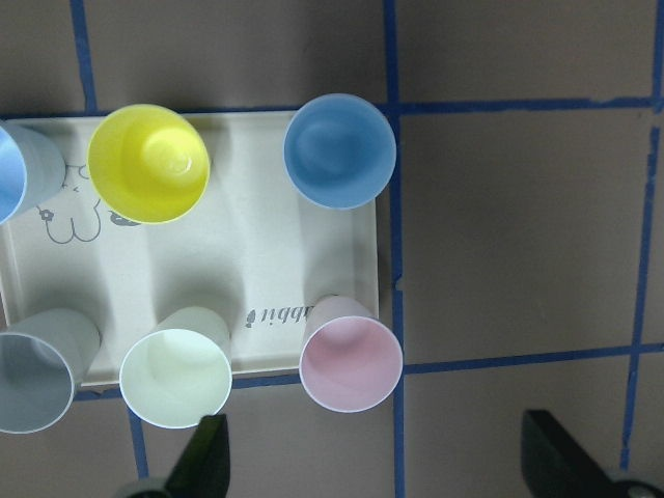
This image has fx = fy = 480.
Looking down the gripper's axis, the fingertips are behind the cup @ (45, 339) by 13.3 centimetres.
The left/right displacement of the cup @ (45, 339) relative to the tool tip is 19.2 centimetres left.
